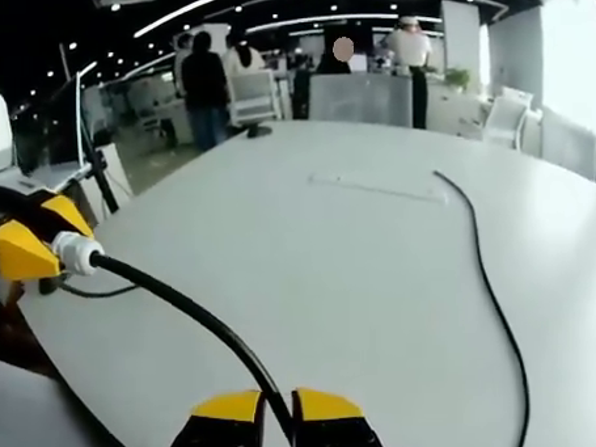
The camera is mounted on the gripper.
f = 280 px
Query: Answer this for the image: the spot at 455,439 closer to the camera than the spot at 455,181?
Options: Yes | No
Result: Yes
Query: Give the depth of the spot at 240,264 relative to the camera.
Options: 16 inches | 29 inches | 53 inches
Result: 16 inches
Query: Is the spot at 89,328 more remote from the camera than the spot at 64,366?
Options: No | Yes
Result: Yes
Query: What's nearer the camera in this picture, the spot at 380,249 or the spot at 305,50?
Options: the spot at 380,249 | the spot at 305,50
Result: the spot at 380,249
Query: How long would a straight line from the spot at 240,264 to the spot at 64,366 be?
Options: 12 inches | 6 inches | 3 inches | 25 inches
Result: 12 inches
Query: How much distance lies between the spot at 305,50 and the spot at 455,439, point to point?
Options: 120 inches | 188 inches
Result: 188 inches
